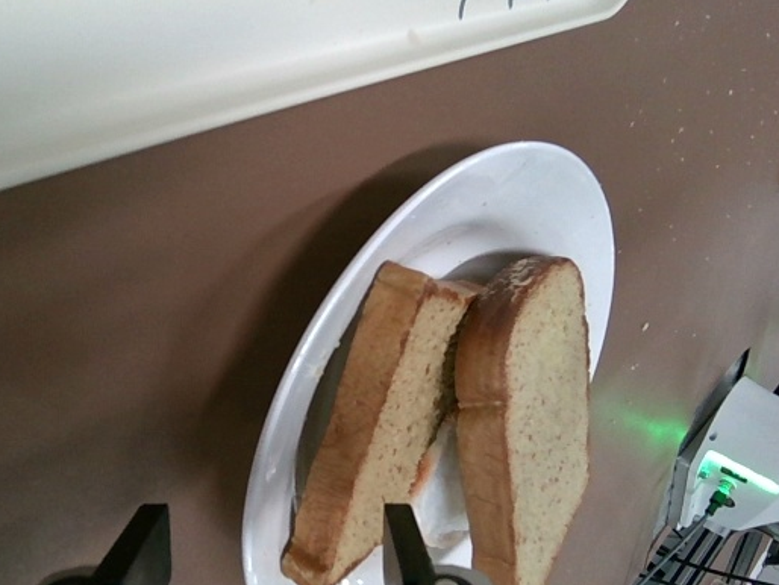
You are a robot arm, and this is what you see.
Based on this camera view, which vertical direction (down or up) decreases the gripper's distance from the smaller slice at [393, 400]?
Up.
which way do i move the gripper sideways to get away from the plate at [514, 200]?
Left.
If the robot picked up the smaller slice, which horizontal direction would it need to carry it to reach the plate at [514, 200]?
Right.
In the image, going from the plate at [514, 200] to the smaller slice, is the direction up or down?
Down.
